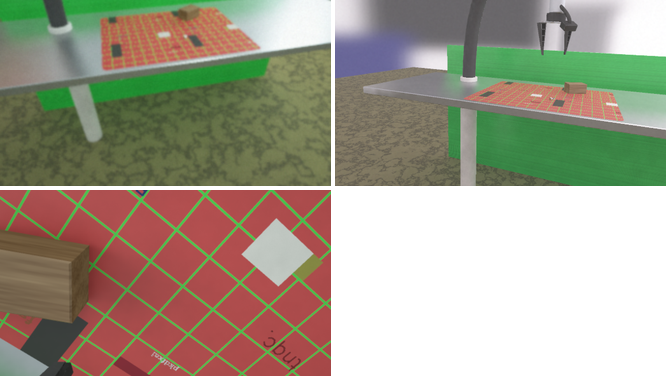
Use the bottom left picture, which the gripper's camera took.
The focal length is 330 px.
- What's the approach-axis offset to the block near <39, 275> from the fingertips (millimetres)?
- Approx. 128 millimetres.
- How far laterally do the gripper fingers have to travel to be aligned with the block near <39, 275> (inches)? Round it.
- Estimate: 5 inches to the left.
